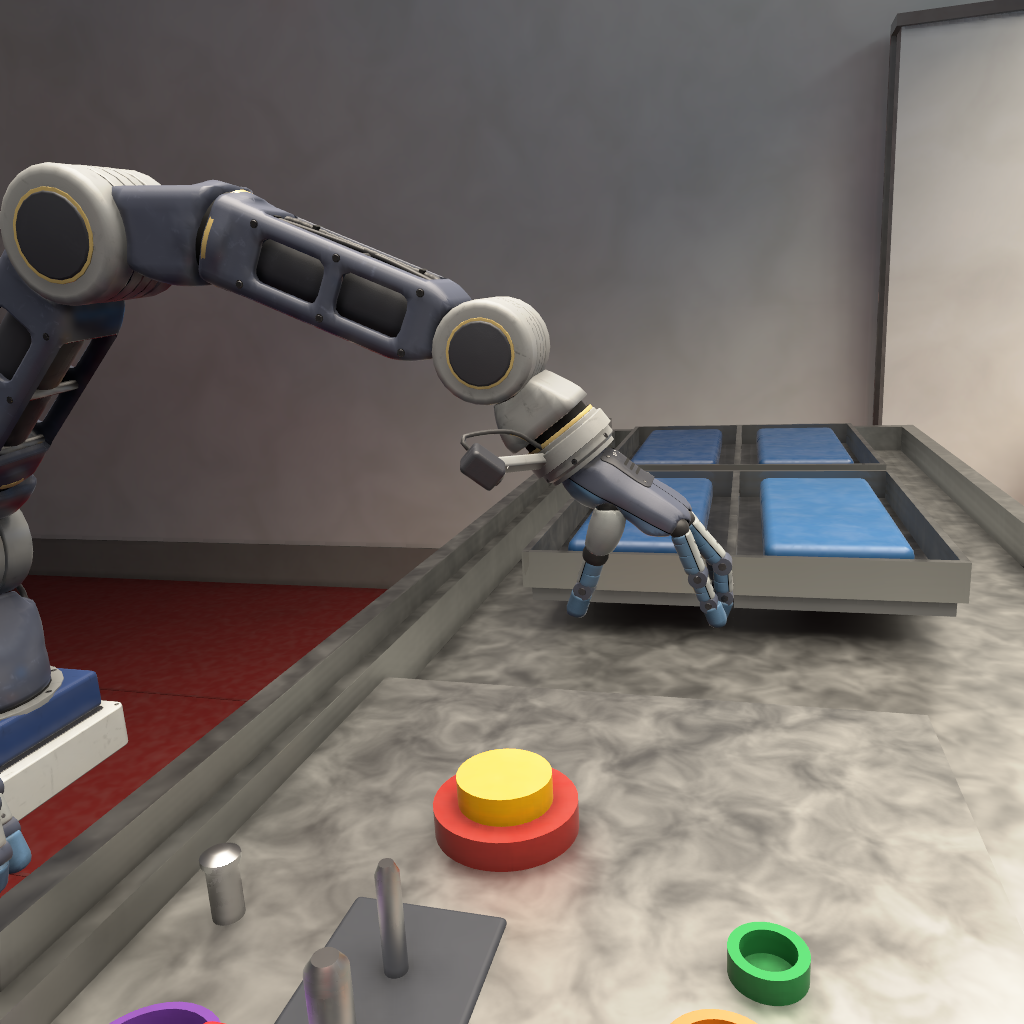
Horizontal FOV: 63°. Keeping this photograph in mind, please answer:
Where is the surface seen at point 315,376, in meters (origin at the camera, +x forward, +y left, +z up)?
(4.110, 0.970, 0.669)

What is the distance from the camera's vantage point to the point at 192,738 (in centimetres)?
280.3

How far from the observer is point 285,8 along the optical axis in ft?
12.226

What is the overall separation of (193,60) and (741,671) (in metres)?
4.020

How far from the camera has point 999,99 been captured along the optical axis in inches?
116.35

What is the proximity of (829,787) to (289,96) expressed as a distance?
3.941 m

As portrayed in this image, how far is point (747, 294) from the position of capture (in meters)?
3.495

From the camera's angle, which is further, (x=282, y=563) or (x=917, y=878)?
(x=282, y=563)

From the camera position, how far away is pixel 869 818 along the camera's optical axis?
75.6 centimetres

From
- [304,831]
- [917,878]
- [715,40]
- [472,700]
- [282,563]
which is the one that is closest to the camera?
[917,878]

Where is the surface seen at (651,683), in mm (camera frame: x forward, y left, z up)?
(1154, -193, -238)

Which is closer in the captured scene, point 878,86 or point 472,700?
point 472,700

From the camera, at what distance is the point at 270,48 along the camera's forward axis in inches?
149.08

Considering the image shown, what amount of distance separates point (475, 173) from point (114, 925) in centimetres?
354.1

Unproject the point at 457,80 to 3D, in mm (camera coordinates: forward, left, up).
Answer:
(3603, 236, 1867)

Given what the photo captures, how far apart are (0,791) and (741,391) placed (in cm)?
349.3

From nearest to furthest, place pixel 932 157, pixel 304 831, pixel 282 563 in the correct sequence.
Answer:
pixel 304 831, pixel 932 157, pixel 282 563

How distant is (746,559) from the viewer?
4.101 feet

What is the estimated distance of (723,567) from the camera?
583 mm

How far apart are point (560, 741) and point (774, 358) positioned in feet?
9.691

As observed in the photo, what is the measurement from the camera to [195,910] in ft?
2.240

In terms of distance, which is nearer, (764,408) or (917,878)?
(917,878)

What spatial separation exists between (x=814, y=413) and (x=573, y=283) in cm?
118.1
